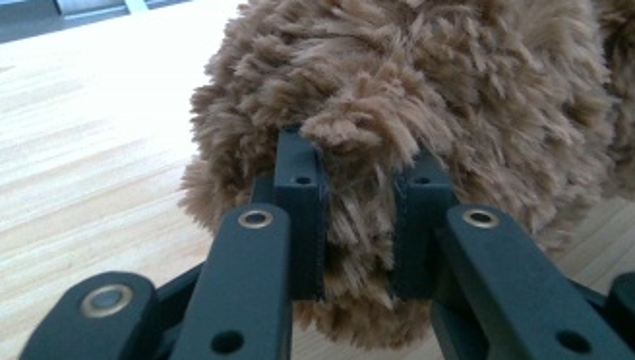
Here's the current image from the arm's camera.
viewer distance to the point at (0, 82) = 31.6 cm
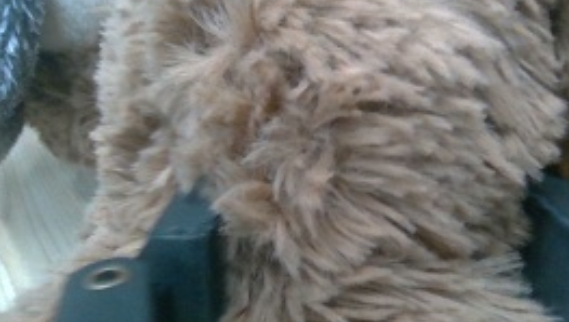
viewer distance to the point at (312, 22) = 7.9 cm
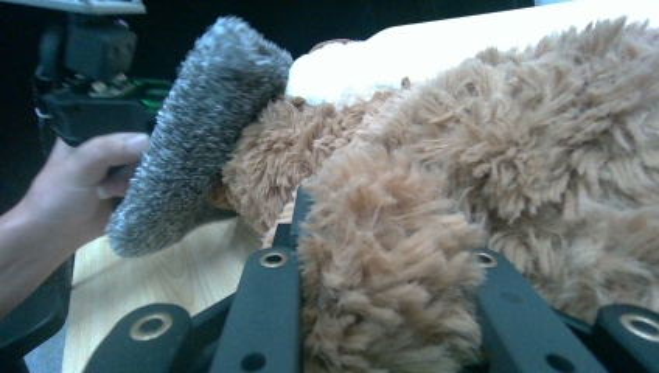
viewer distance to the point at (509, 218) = 8.2 cm
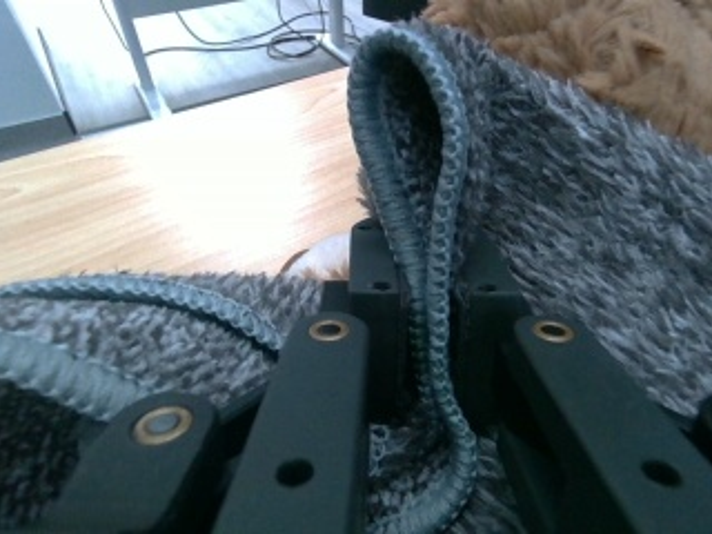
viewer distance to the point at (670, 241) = 11.3 cm
